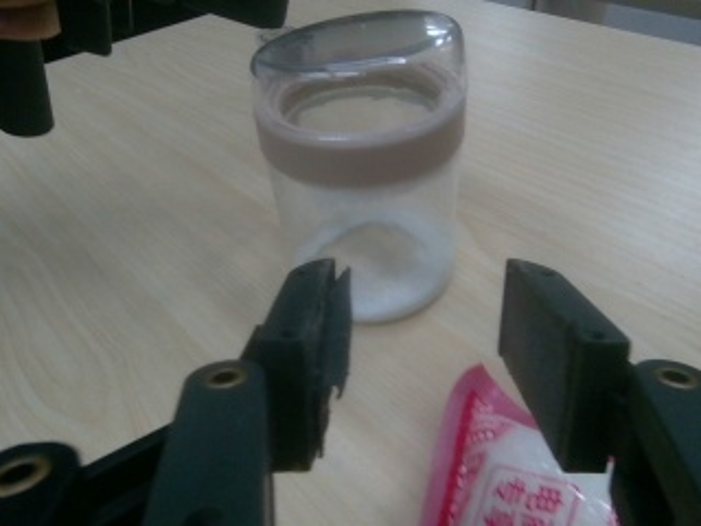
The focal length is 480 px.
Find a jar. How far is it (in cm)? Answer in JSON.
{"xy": [366, 165], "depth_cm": 15.4}
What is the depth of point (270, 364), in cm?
7.1
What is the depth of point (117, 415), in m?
0.19
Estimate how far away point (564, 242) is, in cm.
24.7
